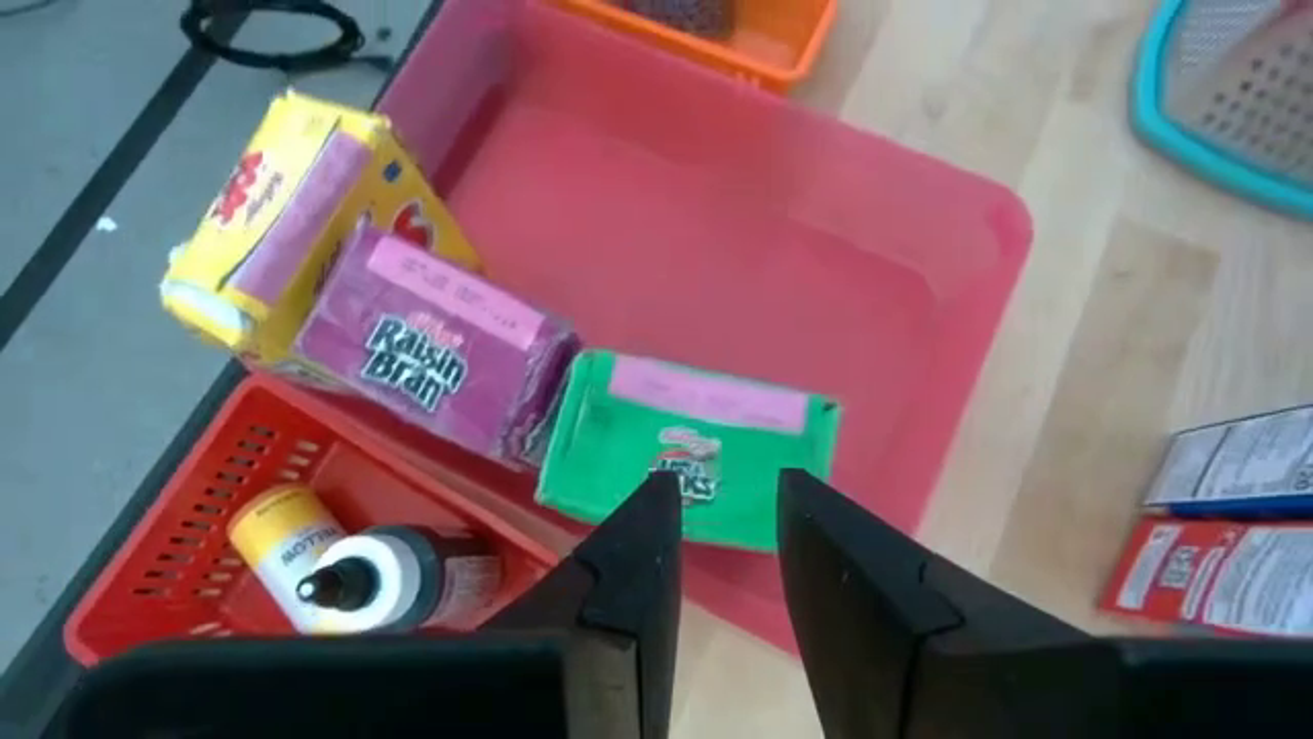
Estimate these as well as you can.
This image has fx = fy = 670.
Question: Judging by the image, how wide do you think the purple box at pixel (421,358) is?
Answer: approximately 4.3 centimetres

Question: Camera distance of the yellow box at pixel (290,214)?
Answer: approximately 18.2 centimetres

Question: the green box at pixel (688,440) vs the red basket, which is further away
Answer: the red basket

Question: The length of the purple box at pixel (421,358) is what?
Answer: approximately 7.1 centimetres

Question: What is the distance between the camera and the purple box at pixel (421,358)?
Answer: approximately 18.1 centimetres

